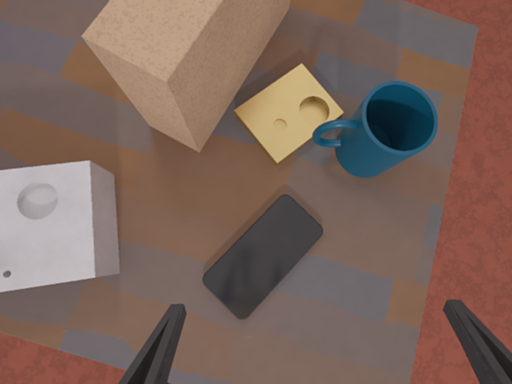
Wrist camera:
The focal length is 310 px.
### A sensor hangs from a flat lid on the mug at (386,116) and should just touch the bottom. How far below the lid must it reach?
Roughly 0.093 m.

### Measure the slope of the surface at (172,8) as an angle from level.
Roughly 0°.

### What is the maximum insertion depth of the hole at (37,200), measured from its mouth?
Roughly 0.008 m.

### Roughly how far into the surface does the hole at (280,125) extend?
Roughly 0.004 m.

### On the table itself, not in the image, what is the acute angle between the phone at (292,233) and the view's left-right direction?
Roughly 46°.

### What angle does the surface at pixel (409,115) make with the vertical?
Roughly 0°.

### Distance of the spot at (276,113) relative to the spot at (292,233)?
Roughly 0.152 m.

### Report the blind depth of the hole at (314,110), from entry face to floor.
Roughly 0.013 m.

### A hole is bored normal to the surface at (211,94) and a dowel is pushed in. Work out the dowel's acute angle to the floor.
Roughly 0°.

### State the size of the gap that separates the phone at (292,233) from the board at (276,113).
Roughly 0.038 m.

